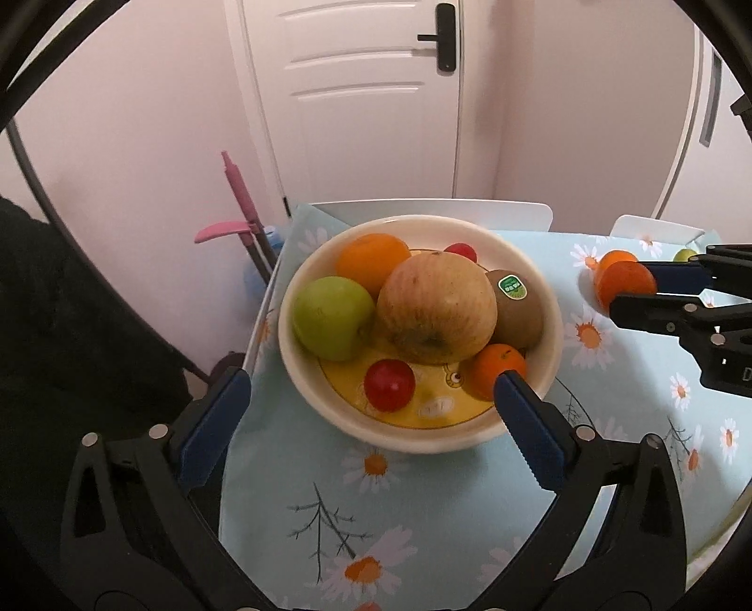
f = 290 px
[request] Ignore everything else; how wide is the green apple at pixel [332, 312] in millimeters? Leave out the unit.
[reply] 47
[request] For my lab report, what is the width of the small red fruit at pixel [390, 378] in millimeters? Leave out the unit.
[reply] 30
[request] Using depth, how far is the green apple at pixel [332, 312] from the light blue daisy cloth at pixel [335, 522] in millimeters? Leave out the unit.
[reply] 131
[request] I want to know how far the green apple at pixel [332, 312] is from the camera. (in millimeters) Leave out the unit.
[reply] 169
